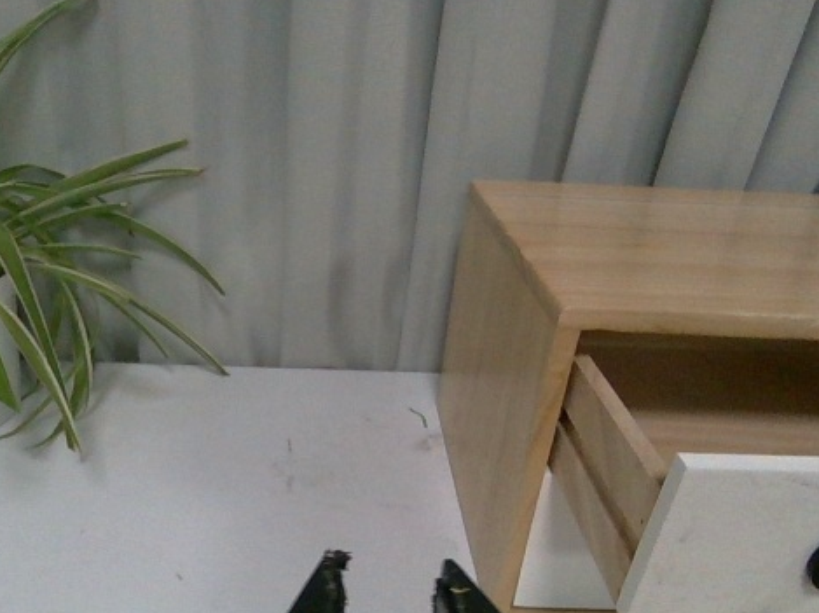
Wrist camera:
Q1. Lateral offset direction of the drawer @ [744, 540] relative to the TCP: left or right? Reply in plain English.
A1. Relative to the end effector, the drawer @ [744, 540] falls on the right.

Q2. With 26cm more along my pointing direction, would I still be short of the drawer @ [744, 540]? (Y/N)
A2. N

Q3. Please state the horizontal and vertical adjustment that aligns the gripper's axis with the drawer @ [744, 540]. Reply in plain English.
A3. Aligning the claw with the drawer @ [744, 540] in the gripper's own frame takes 14.9cm to the right and 10.0cm down.

